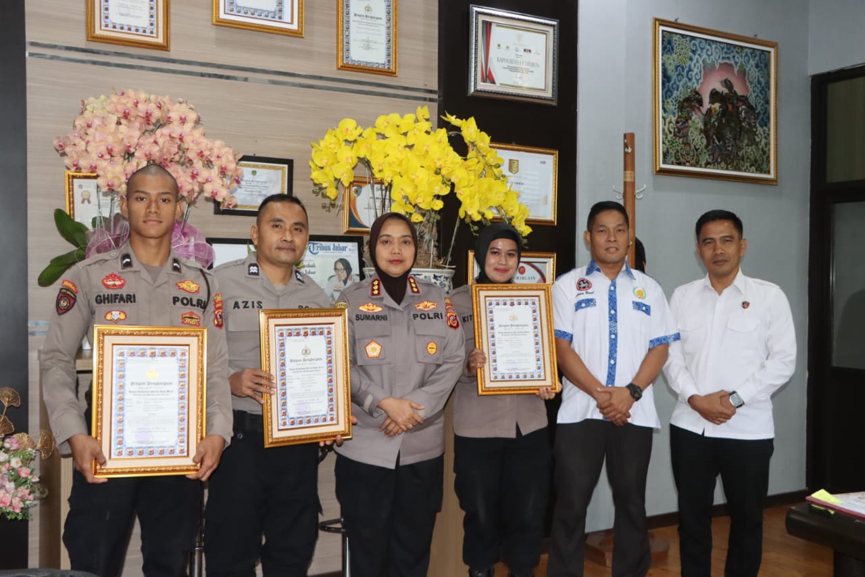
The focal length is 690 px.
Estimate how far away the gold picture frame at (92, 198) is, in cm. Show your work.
Edges: (90, 174), (90, 228)
Real span ≈ 22.2 cm
Span in pixels = 228 - 174 = 54 px
Distance = focal length × real span / span in pixels = 690 × 22.2 / 54 = 283.7 cm
